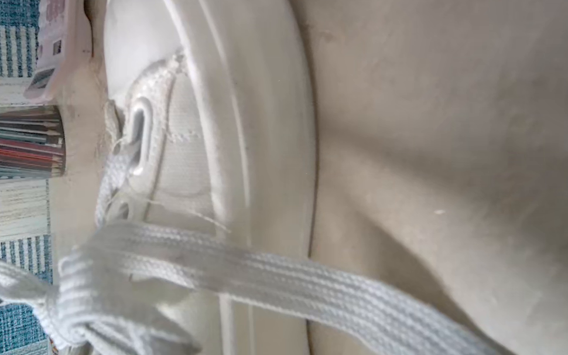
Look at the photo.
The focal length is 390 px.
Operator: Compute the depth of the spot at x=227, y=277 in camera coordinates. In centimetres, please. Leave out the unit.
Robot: 10.8
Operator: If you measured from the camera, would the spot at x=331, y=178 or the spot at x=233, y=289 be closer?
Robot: spot at x=233, y=289
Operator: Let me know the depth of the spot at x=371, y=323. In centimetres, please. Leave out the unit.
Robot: 11.8
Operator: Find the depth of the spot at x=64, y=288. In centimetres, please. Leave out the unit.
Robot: 11.2
